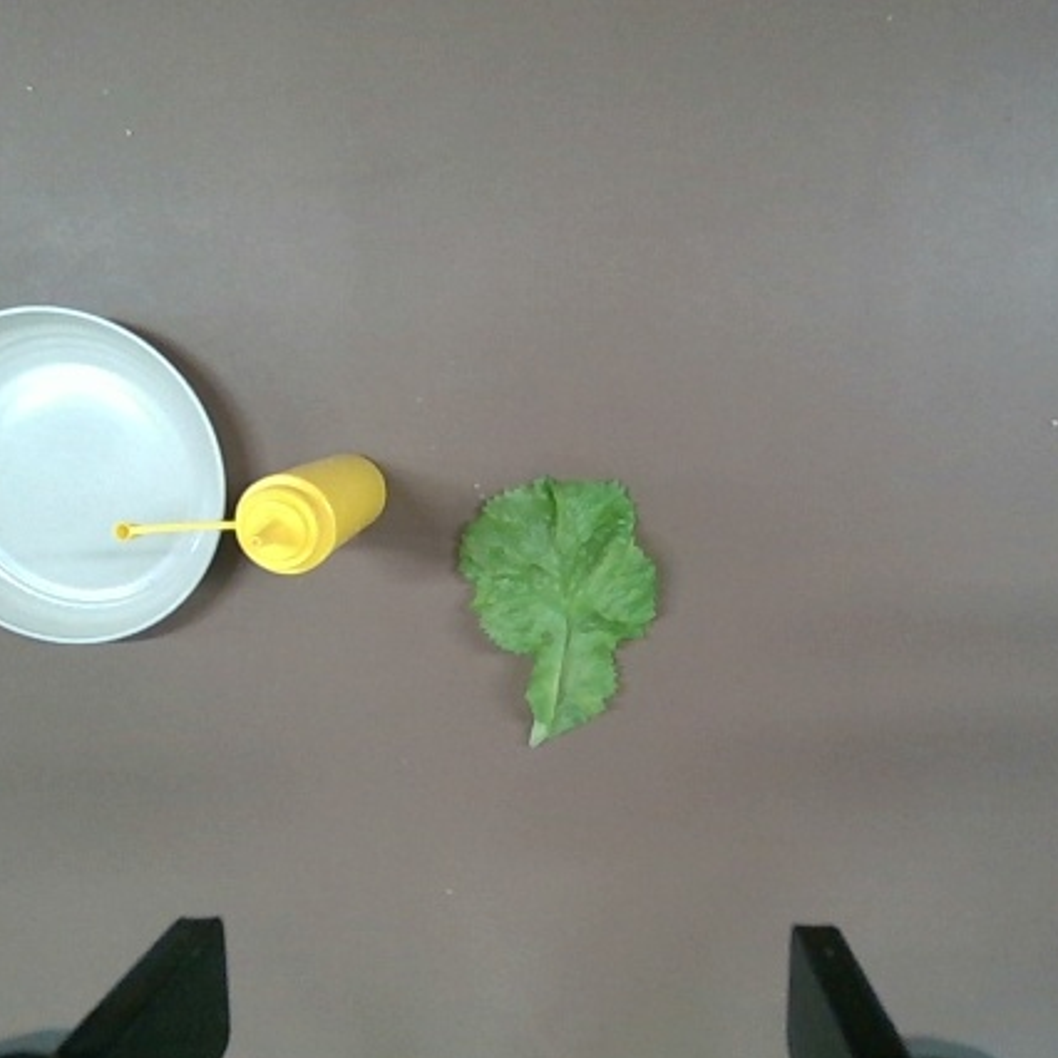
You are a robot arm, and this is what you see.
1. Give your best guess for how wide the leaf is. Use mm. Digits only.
109
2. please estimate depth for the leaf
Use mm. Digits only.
583
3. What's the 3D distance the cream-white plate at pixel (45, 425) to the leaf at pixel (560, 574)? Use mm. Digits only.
322
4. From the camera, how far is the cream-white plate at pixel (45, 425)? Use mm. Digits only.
574
